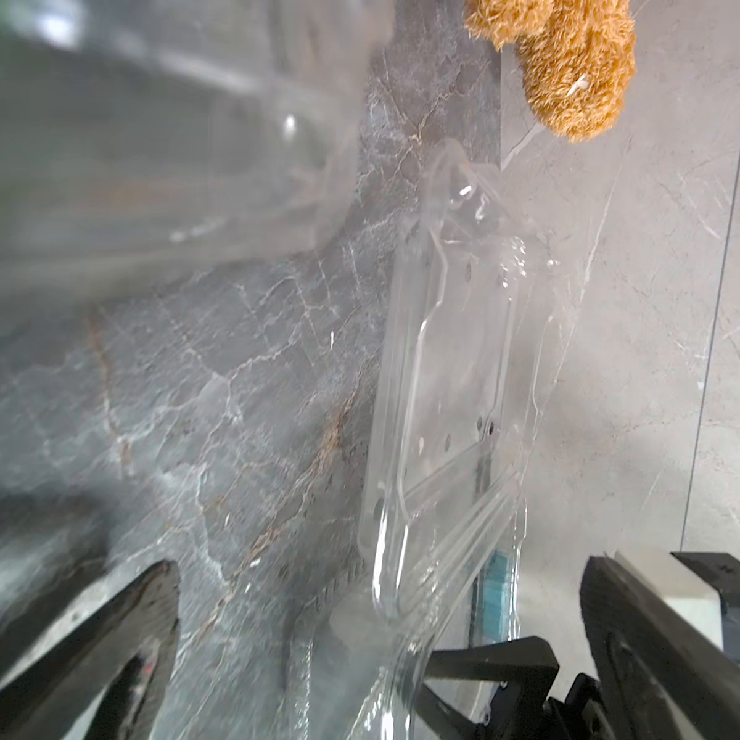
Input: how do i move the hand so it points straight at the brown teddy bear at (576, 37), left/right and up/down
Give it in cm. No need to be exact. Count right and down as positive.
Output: [12, -14]
